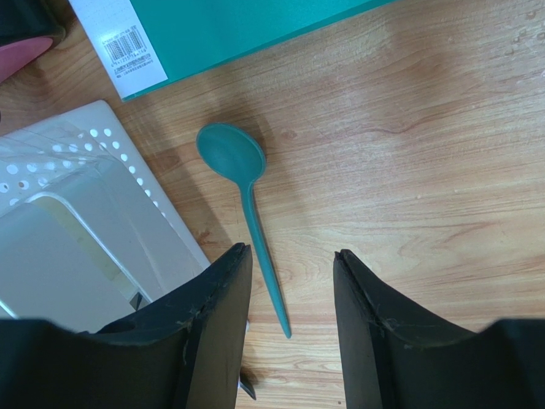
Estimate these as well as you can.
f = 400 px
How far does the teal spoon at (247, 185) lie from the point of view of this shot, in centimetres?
Roughly 24.6 cm from the viewpoint.
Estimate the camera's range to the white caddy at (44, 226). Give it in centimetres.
I'd estimate 17.1 cm.
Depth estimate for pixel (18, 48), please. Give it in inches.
About 8.8 in from the camera.
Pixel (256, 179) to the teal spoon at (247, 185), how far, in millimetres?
Approximately 8 mm.
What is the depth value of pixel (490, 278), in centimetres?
Pixel (490, 278) sits about 21.7 cm away.
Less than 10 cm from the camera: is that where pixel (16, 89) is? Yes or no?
no
